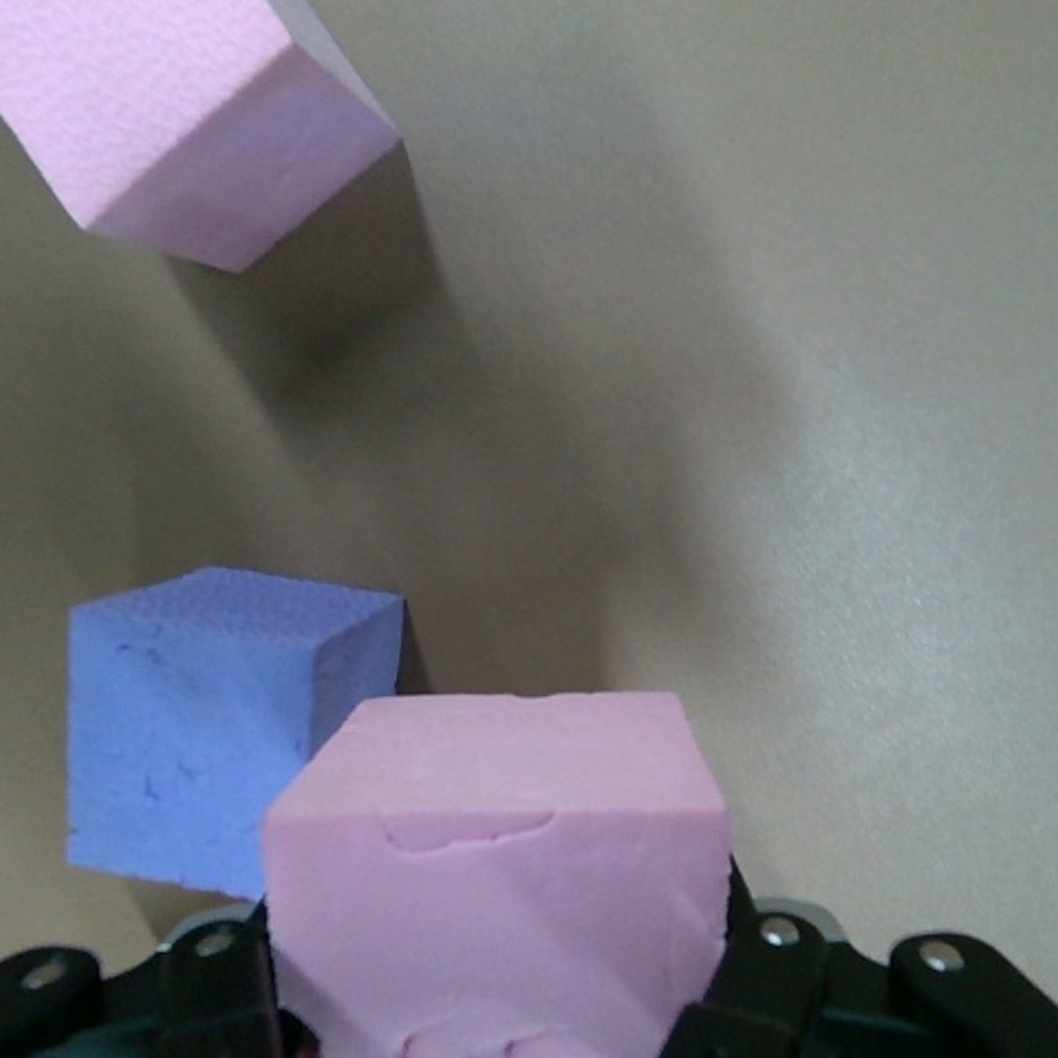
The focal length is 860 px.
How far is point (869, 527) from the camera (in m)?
0.22
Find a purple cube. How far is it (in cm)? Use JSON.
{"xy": [221, 721], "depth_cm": 18.4}
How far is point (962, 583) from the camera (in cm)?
21.8
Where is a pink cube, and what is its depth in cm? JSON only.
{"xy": [499, 884], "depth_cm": 10.6}
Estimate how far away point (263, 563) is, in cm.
24.5
